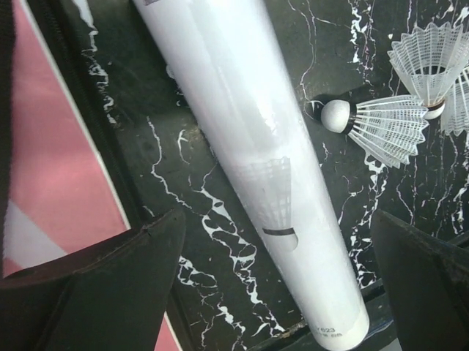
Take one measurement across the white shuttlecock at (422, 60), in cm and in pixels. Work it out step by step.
Real size ≈ 6.1 cm
Edge pixels: (392, 45), (456, 78)
Size in pixels = √((456 - 392)² + (78 - 45)²) = 72 px
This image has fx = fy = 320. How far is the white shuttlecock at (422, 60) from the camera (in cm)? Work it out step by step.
Distance = focal length · real size / size in pixels = 320 · 6.1 / 72 = 27.1 cm
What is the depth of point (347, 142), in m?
0.30
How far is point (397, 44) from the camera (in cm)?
27.2
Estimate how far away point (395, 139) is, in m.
0.25
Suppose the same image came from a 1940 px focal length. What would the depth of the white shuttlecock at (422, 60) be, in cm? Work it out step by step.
Distance = focal length · real size / size in pixels = 1940 · 6.1 / 72 = 164.4 cm
